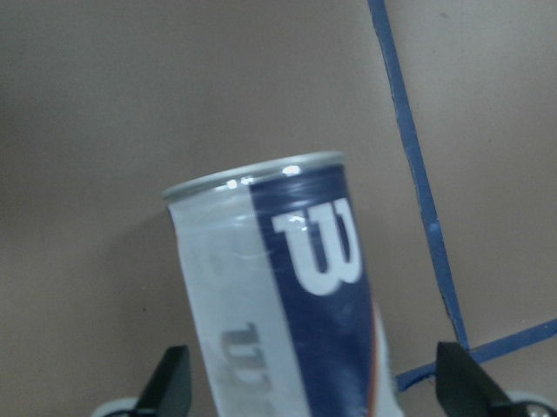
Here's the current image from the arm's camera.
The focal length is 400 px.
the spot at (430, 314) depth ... 227 millimetres.
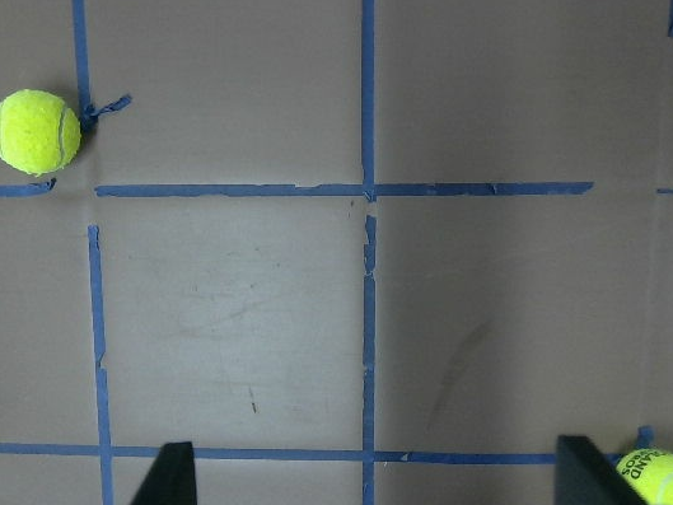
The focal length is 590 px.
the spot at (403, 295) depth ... 512 millimetres.
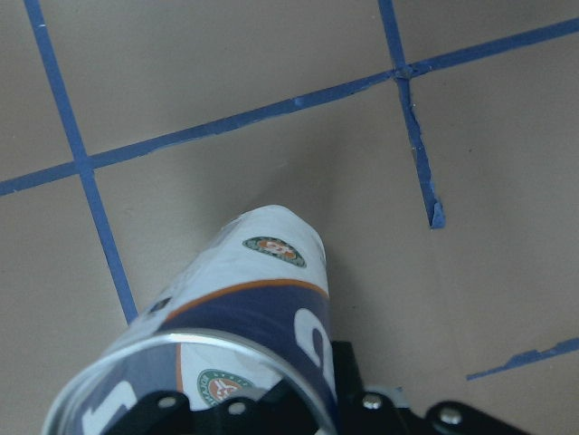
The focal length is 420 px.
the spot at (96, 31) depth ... 302 millimetres.
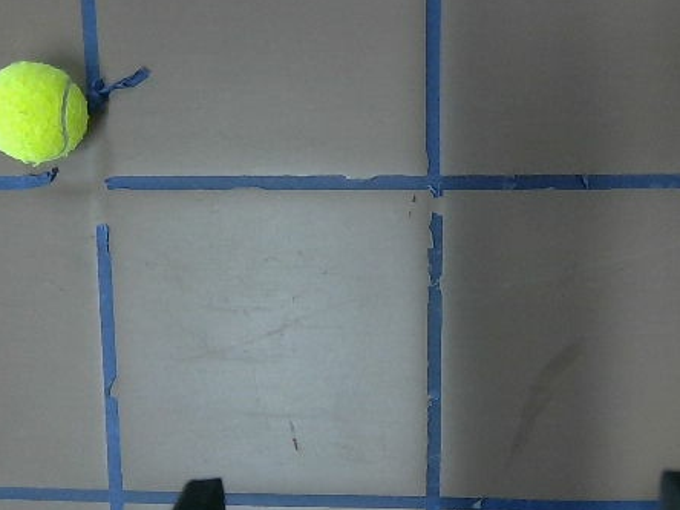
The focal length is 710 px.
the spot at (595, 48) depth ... 468 millimetres.
